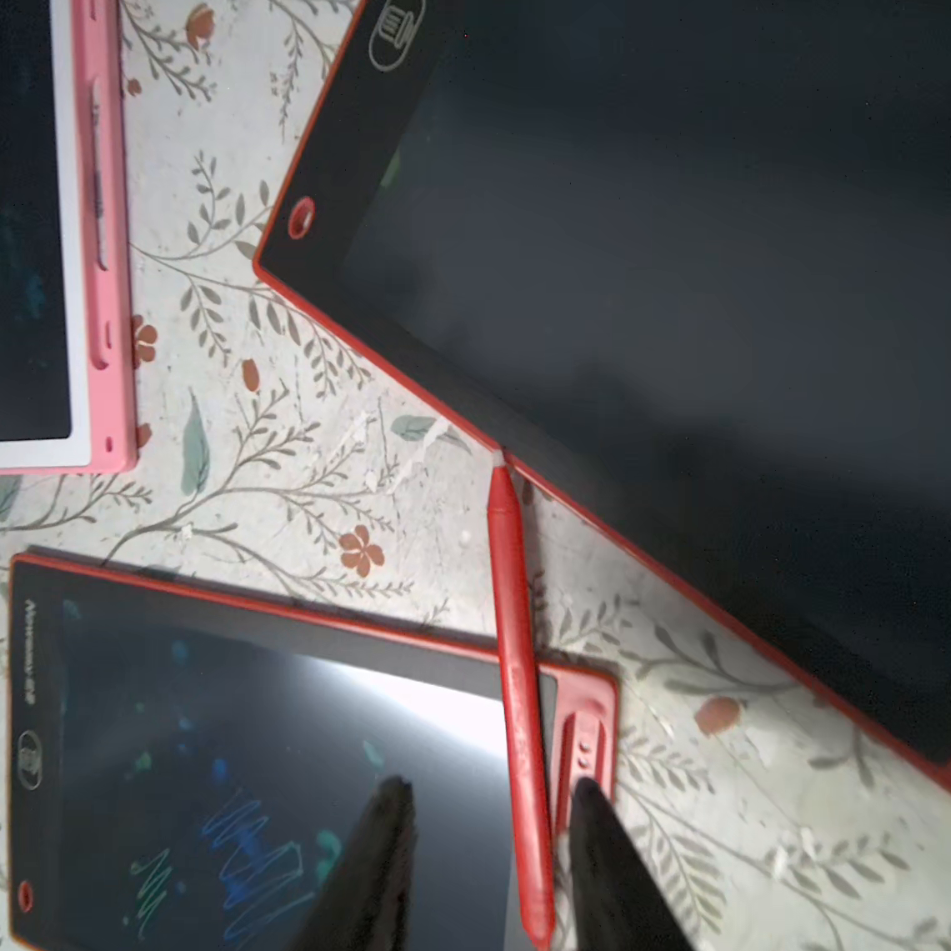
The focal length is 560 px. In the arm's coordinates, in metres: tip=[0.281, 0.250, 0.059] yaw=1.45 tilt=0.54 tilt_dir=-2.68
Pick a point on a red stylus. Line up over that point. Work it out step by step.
Red stylus: at (520, 692)
Spot straight below the gripper: (557, 703)
Error right in the image ≈ -0.008 m
Error up in the image ≈ 0.003 m
Image right, in the arm's axes = (cos(yaw), sin(yaw)) = (cos(1.45), sin(1.45)) = (0.121, 0.993)
Image up, in the arm's axes = (-sin(yaw), cos(yaw)) = (-0.993, 0.121)
Move = error right × image right + error up × image up = -0.008 × (0.121, 0.993) + 0.003 × (-0.993, 0.121) = (-0.004, -0.008) m
Goal = tip + move = (0.281, 0.250) + (-0.004, -0.008) = (0.277, 0.242) m
Length of the move = √((-0.004)² + (-0.008)²) = 0.009 m
Already lined up (within 0.02 m)? 0.009 < 0.02, so yes
